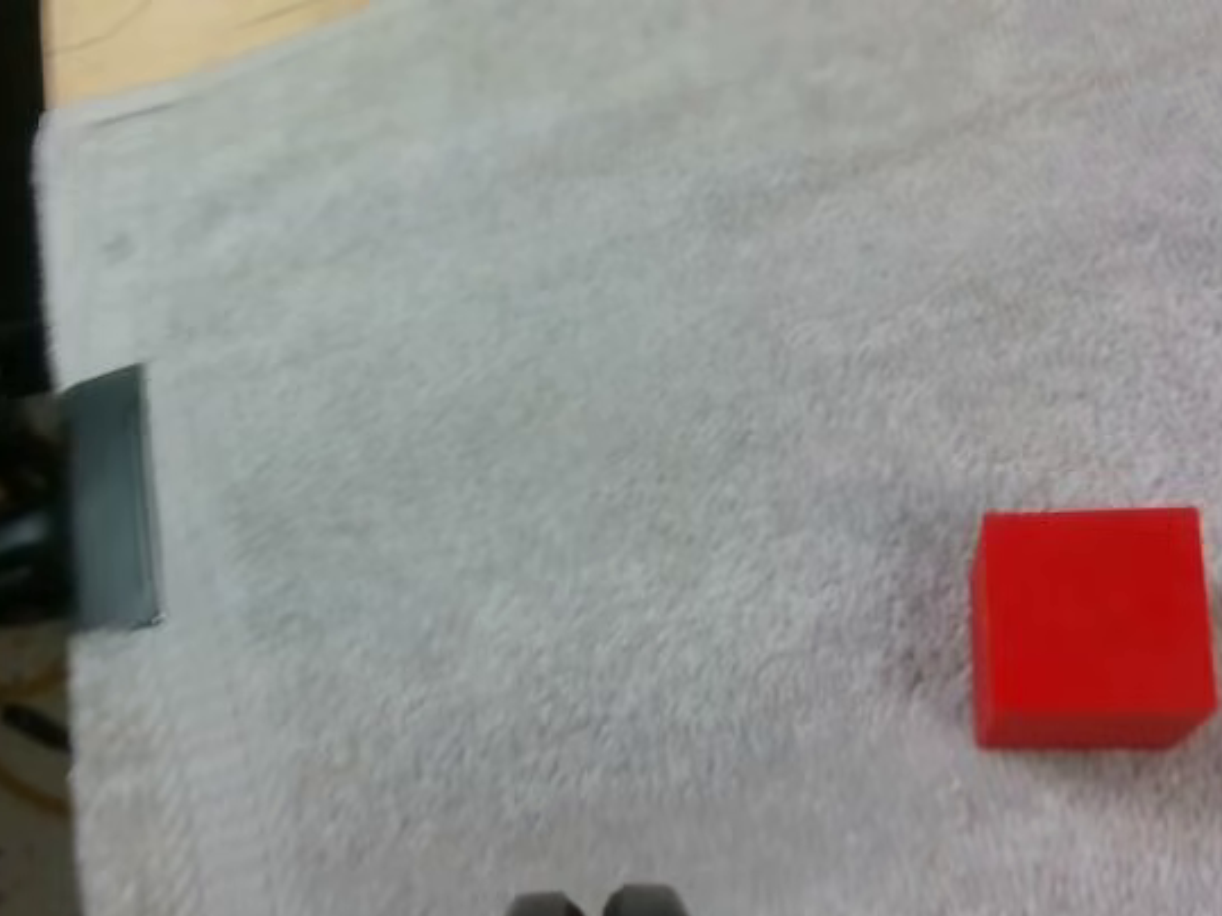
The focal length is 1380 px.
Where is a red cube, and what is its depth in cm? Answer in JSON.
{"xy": [1087, 629], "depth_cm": 24.8}
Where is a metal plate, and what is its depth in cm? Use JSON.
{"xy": [114, 502], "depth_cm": 34.4}
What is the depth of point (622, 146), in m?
0.340
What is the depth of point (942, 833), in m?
0.279
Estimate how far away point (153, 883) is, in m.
0.314
